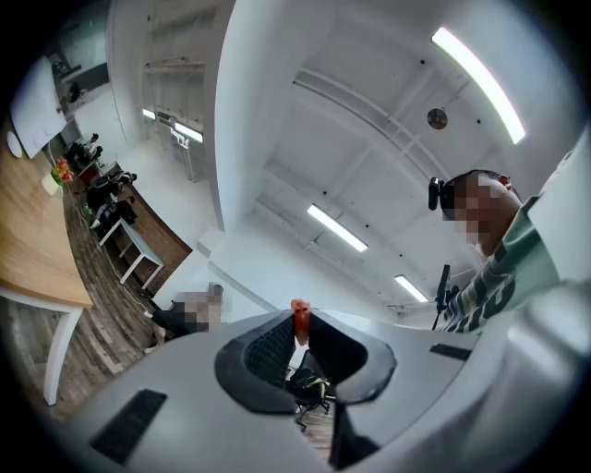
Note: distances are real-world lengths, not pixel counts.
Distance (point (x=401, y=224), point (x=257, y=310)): 3.22 m
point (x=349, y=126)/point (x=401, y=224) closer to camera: Point (x=349, y=126)
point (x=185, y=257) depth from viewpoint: 2.51 m
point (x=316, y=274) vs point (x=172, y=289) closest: Point (x=172, y=289)
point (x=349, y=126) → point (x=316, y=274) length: 2.98 m
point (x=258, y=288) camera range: 2.72 m
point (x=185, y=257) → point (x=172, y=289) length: 0.74 m
